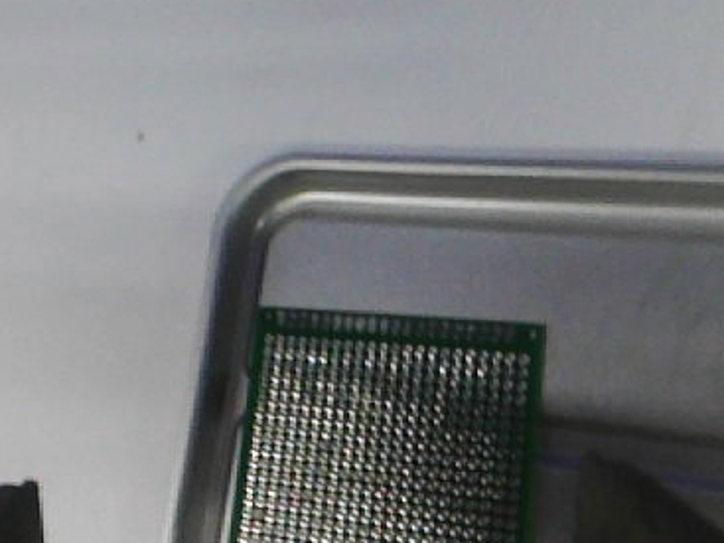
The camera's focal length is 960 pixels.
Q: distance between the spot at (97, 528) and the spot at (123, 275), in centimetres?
5.6cm

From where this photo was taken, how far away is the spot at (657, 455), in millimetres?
171mm

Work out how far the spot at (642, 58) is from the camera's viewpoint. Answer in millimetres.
189mm

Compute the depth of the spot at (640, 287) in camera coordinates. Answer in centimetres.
17.8cm

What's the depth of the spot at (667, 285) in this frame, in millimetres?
176mm

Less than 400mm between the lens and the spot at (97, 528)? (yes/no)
Yes

